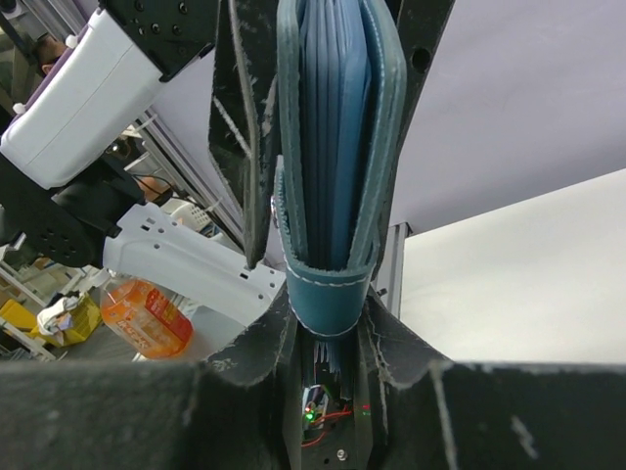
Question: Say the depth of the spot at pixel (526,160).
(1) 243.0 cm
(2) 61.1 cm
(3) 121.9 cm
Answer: (2) 61.1 cm

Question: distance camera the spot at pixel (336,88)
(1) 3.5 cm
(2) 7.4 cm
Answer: (2) 7.4 cm

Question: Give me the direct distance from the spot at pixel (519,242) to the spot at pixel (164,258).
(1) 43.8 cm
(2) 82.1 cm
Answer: (1) 43.8 cm

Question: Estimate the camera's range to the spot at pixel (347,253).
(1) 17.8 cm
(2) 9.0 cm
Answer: (2) 9.0 cm

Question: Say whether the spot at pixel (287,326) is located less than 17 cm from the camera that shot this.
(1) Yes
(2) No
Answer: (1) Yes

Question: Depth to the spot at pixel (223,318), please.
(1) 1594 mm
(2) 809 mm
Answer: (2) 809 mm

